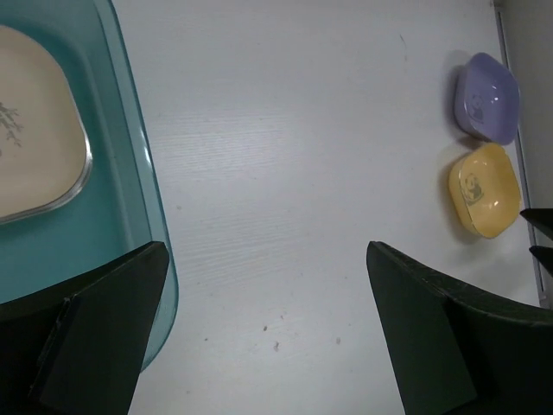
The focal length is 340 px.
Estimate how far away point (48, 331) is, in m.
0.074
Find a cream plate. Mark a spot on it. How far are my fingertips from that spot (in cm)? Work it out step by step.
Where the fingertips would meet: pixel (265, 249), depth ≈ 14.9 cm
Cream plate: pixel (34, 130), depth ≈ 27.3 cm
Forward = object depth − fingertip depth = 27.3 − 14.9 = 12.4 cm
Right of the fingertips ≈ -19.4 cm
Down from the fingertips ≈ -8.3 cm
Total distance = √(forward² + right² + down²) = √(12.4² + (-19.4)² + (-8.3)²) = 24.5 cm
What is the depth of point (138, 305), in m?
0.120
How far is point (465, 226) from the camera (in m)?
0.540
